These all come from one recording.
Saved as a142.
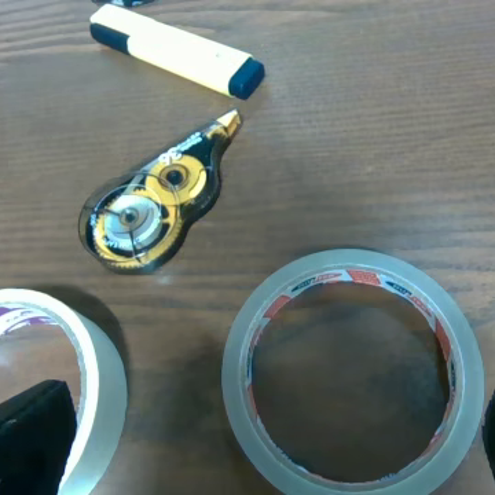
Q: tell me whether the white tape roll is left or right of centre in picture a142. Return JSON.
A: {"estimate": "right"}
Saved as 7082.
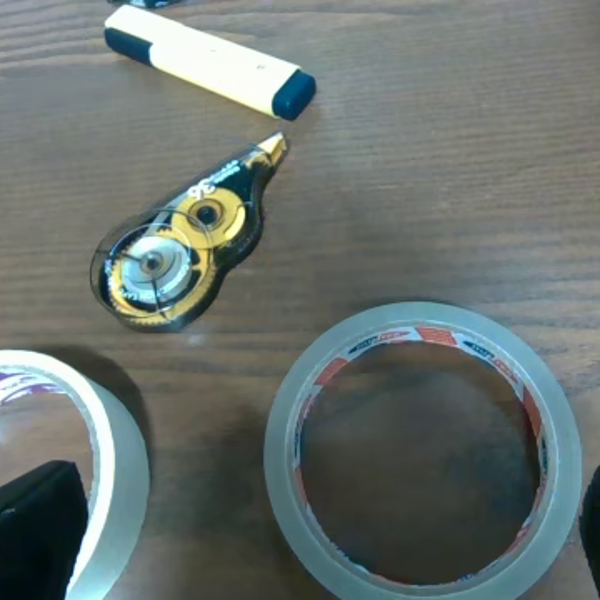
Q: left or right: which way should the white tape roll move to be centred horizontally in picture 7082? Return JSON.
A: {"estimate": "left"}
